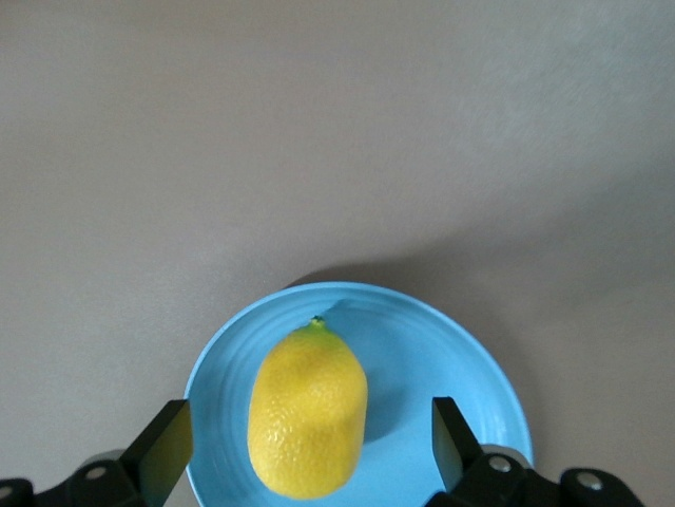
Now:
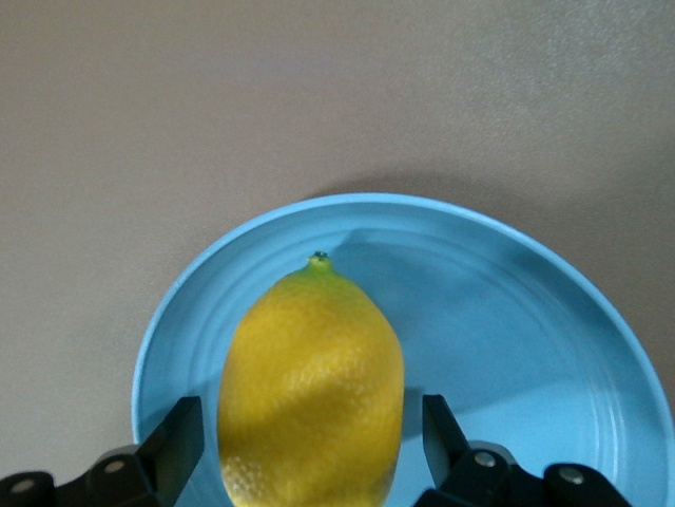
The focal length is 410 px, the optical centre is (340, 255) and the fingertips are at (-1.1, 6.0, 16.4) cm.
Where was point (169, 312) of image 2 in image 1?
[213, 347]
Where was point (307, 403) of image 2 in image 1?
[307, 413]
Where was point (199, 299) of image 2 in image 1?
[234, 338]
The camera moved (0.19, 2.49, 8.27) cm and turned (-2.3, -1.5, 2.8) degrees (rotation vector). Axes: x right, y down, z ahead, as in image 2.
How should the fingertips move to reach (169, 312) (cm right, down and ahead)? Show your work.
Match in image 1: (213, 347)
Lens distortion: small
Without the rotation = (213, 347) rotated by (2.3, 1.5, -2.8) degrees = (230, 335)
Disparity in x = 230 - 169 = 61 px
Pixels from centre = 230 - 340 = -110 px
Depth = (focal length * move right - pixels from centre * move ahead) / disparity = (410 * 0.19 - (-110) * 8.27) / 61 = (77.9 - (-909.7)) / 61 = 987.6 / 61 = 16.2 cm
Right of the camera = (x - centre x) * depth / focal length = (169 - 340) * 16.2 / 410 = -6.8 cm
Down from the camera = (y - centre y) * depth / focal length = (312 - 255) * 16.2 / 410 = 2.3 cm
From the fingertips = (right, down, depth) - fingertips = (-6.8, 2.3, 16.2) - (-1.1, 6.0, 16.4) = (-5.7, -3.7, -0.2) cm
If I closed now, would that point be between the fingertips? no
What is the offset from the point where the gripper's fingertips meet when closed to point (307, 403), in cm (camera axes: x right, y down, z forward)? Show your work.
Match in image 1: (307, 413)
Lens distortion: small
Without the rotation = (307, 413) rotated by (2.3, 1.5, -2.8) degrees = (325, 395)
Disparity in x = 325 - 307 = 18 px
Pixels from centre = 325 - 340 = -15 px
Depth = (focal length * move right - pixels from centre * move ahead) / disparity = (410 * 0.19 - (-15) * 8.27) / 18 = (77.9 - (-124.05)) / 18 = 201.95 / 18 = 11.2 cm
Right of the camera = (x - centre x) * depth / focal length = (307 - 340) * 11.2 / 410 = -0.9 cm
Down from the camera = (y - centre y) * depth / focal length = (403 - 255) * 11.2 / 410 = 4.0 cm
From the fingertips = (right, down, depth) - fingertips = (-0.9, 4.0, 11.2) - (-1.1, 6.0, 16.4) = (0.2, -2.0, -5.2) cm
If I closed now, would that point be between the fingertips? no
